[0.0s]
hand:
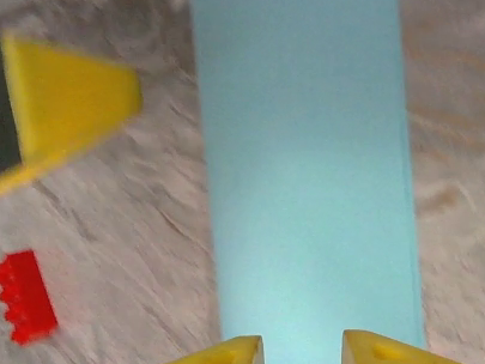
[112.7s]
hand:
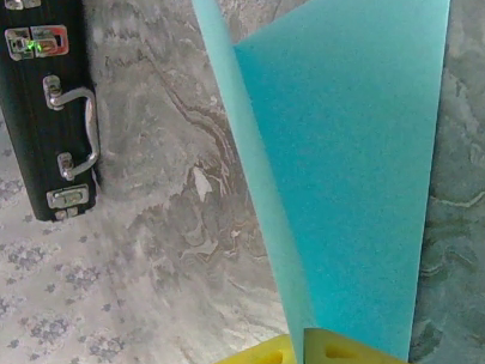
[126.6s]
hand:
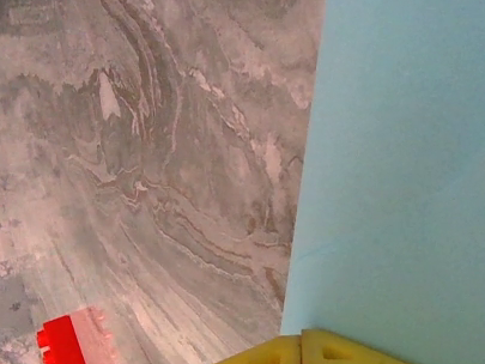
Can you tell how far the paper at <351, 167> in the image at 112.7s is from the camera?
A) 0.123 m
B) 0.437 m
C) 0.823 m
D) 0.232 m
A
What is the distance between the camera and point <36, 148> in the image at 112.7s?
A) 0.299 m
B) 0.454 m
B
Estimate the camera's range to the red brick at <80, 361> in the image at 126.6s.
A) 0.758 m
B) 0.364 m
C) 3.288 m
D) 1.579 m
B
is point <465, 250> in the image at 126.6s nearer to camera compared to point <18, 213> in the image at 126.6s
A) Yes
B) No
A
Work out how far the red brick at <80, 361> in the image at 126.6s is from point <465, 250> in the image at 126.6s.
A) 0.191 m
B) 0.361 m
B
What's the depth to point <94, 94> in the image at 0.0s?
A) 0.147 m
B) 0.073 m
A
